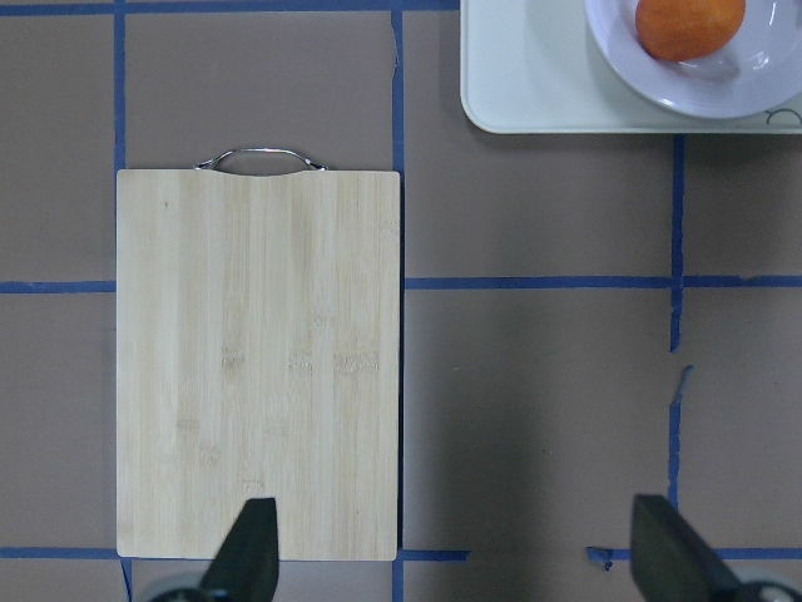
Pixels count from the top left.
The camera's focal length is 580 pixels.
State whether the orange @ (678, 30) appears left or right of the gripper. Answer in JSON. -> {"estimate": "right"}
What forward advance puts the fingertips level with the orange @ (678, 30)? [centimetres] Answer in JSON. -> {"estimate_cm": 32.0}
